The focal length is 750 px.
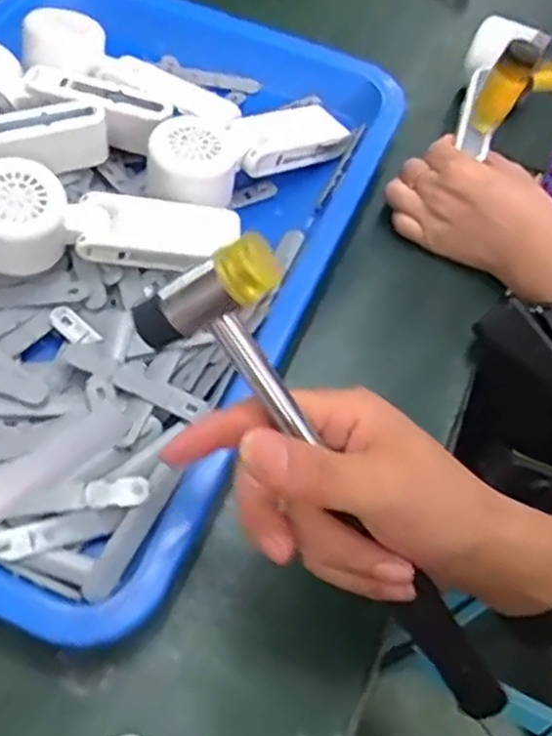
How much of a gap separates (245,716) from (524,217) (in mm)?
347

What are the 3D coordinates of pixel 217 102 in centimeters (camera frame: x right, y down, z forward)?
(-4.4, -19.8, 55.6)

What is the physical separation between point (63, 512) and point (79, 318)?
0.419 ft

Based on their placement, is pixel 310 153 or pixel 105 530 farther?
pixel 310 153

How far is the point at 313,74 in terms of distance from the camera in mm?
599

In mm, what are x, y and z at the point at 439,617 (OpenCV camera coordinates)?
(74, 113, 341)

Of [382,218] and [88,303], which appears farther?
[382,218]

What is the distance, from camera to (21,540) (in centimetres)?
37.4

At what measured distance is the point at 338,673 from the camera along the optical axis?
38.4 centimetres

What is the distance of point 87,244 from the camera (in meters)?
0.454

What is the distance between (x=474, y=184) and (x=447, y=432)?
16.7 cm

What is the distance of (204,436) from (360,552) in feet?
0.265

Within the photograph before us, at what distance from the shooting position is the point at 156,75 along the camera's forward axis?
556mm

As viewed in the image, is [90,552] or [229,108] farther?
[229,108]

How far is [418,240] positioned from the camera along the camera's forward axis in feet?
1.744

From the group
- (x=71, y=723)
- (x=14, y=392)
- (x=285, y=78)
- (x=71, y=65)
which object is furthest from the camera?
(x=285, y=78)

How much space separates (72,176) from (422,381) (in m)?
0.277

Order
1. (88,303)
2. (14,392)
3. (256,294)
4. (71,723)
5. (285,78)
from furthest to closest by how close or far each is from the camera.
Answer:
(285,78) → (88,303) → (14,392) → (71,723) → (256,294)

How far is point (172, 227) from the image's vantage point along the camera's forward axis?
1.549ft

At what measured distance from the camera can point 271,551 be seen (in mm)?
299

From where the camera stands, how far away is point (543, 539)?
13.03 inches

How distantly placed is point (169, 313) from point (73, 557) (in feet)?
0.556

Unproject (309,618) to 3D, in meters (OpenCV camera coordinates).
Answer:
(0.018, 0.134, 0.399)
